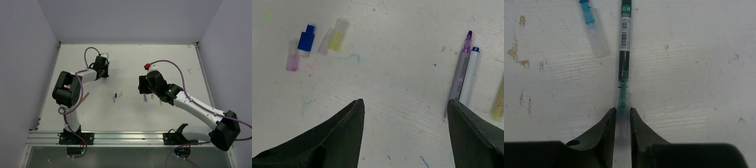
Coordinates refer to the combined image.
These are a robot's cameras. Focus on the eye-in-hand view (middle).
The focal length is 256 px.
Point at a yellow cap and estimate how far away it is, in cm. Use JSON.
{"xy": [335, 37], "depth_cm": 31.7}
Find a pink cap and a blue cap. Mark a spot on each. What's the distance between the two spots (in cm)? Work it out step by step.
Pink cap: at (291, 58), depth ≈ 32.9 cm
Blue cap: at (307, 38), depth ≈ 31.4 cm
Gap across the image ≈ 3.6 cm
Depth gap = 32.9 − 31.4 = 1.5 cm
Straight-line distance = √(gap across the image² + depth gap²) = √(3.6² + 1.5²) = 3.9 cm
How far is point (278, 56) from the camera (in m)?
0.332
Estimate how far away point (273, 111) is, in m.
0.330
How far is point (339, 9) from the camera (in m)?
0.320
